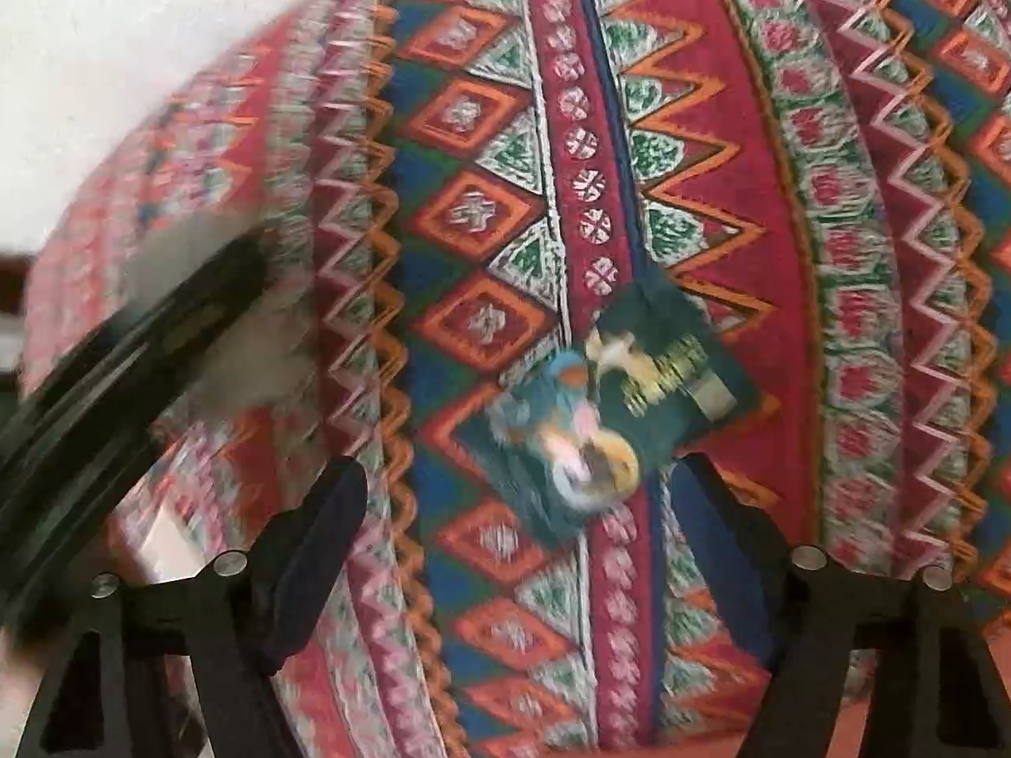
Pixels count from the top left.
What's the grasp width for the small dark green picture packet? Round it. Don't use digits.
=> six centimetres
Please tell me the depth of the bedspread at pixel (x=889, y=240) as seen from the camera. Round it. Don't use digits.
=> fourteen centimetres
